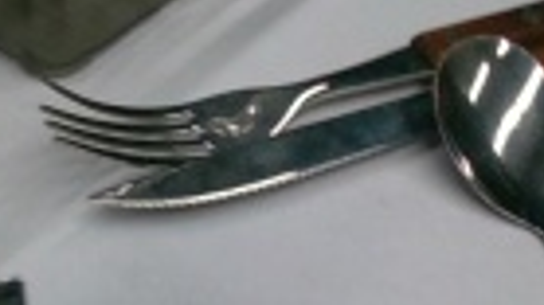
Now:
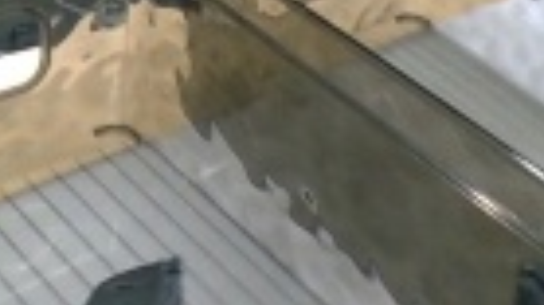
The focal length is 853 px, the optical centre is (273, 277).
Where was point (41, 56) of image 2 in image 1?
out of view
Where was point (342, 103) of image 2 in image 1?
out of view
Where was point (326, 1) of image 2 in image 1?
out of view
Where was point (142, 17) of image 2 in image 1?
out of view
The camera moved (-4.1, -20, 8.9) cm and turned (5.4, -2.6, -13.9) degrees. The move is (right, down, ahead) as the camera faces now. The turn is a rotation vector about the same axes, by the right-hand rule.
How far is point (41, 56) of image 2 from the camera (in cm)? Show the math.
Match in image 1: out of view, so can't triangulate
Depth by eye ≈ 28.2 cm
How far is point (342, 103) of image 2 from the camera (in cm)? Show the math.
Match in image 1: out of view, so can't triangulate
Depth by eye ≈ 23.7 cm
